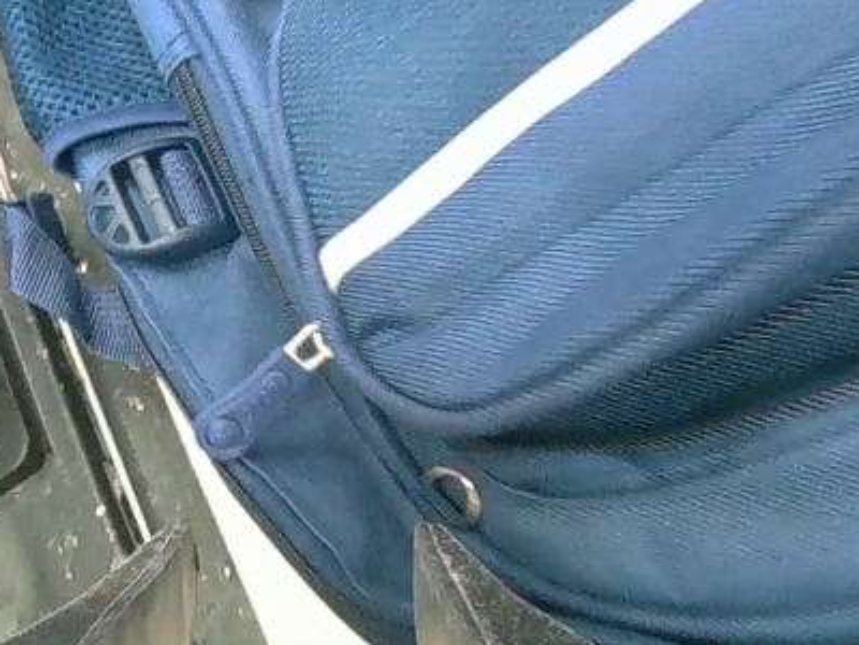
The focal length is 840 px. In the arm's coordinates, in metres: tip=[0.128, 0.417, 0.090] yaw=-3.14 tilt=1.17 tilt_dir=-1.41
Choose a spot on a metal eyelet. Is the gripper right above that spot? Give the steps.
Metal eyelet: pixel (469, 514)
Going straight down, the gripper lands at: (339, 558)
Offset right in the picture ≈ 0.026 m
Offset up in the picture ≈ 0.006 m
Picture right, in the arm's axes = (cos(yaw), sin(yaw)) = (cos(-3.14), sin(-3.14)) = (-1.000, -0.002)
Picture up, in the arm's axes = (-sin(yaw), cos(yaw)) = (0.002, -1.000)
Move = offset right * picture right + offset up * picture up = 0.026 * (-1.000, -0.002) + 0.006 * (0.002, -1.000) = (-0.026, -0.006) m
Target = tip + move = (0.128, 0.417) + (-0.026, -0.006) = (0.102, 0.411) m
Distance to move = sqrt((-0.026)^2 + (-0.006)^2) = 0.027 m
Lined up (within 0.02 m)? 0.027 >= 0.02, so no
